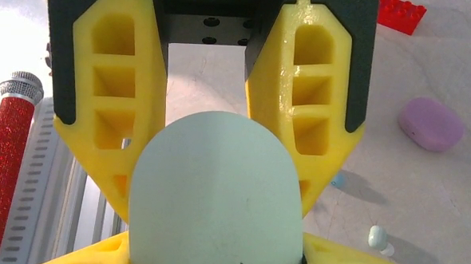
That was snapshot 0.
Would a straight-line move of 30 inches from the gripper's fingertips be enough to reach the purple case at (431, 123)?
Yep
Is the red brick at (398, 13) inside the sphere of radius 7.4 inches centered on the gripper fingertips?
Nope
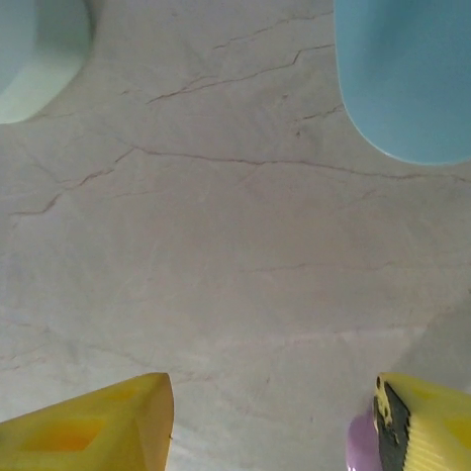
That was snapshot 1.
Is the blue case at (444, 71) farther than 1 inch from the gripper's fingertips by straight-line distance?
Yep
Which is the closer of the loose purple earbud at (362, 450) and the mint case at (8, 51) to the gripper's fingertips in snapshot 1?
The loose purple earbud
